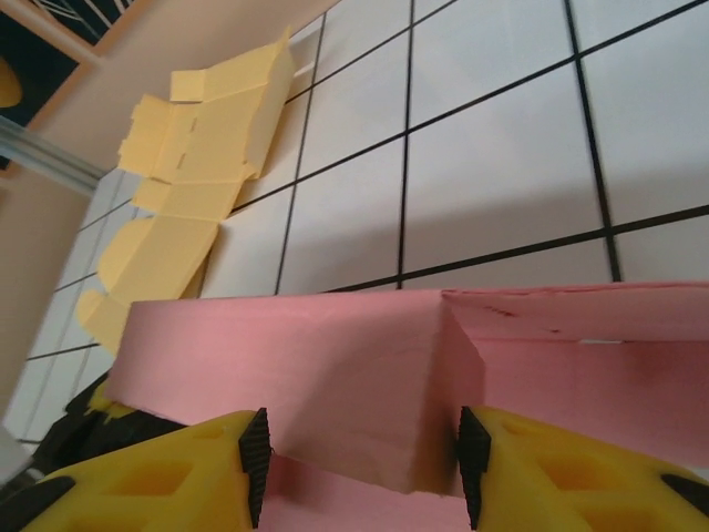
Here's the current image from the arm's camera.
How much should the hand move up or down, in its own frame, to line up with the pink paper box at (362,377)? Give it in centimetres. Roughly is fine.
1 centimetre up in the tool frame.
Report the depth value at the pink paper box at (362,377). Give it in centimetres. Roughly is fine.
It's 9 centimetres away.
